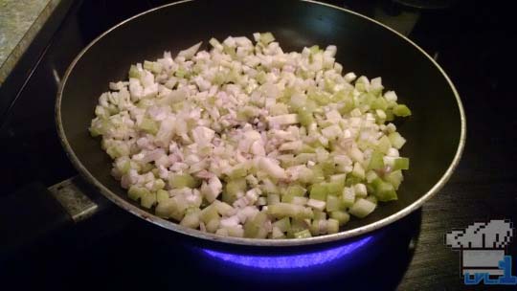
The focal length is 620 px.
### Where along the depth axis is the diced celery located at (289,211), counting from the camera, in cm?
about 40.0 cm

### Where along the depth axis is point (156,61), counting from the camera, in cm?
about 51.9 cm

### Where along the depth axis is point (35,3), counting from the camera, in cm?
about 40.7 cm

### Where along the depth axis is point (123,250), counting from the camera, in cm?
about 41.2 cm

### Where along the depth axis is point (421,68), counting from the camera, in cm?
about 48.5 cm

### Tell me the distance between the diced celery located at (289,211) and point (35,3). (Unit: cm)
about 21.6 cm

